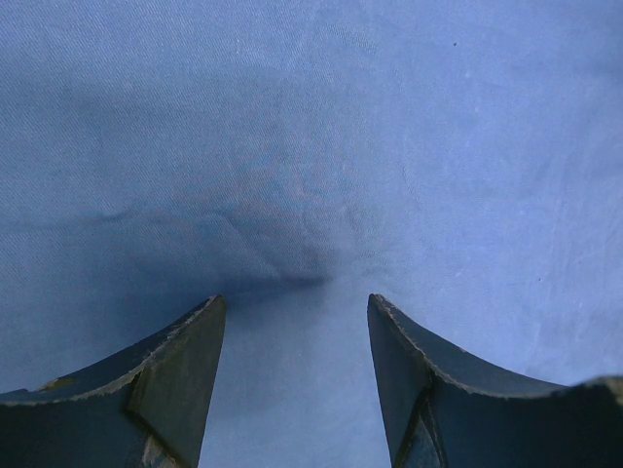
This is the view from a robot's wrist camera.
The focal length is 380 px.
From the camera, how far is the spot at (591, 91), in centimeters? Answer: Close to 22.4 centimeters.
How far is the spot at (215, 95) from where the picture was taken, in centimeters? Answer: About 12.7 centimeters from the camera.
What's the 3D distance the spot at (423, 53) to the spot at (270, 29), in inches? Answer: Best guess: 2.7 inches.
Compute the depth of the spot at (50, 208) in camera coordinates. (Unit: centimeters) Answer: Estimated at 11.5 centimeters.
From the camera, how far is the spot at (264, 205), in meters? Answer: The camera is 0.146 meters from the spot at (264, 205).
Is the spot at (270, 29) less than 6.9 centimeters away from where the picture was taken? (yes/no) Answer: no
